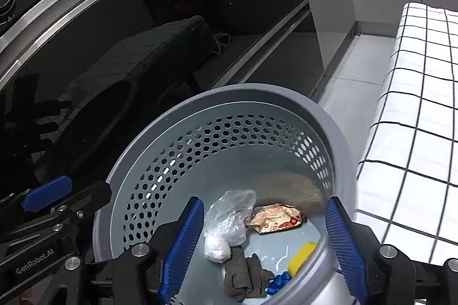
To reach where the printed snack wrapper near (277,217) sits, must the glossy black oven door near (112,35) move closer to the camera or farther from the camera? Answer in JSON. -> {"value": "farther"}
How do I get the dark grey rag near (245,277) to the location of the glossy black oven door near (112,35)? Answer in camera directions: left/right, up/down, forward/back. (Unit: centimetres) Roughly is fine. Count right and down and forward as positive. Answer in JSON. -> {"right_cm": -18, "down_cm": -36, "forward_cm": -9}
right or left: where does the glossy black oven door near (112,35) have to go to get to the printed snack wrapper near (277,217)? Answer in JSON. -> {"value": "right"}
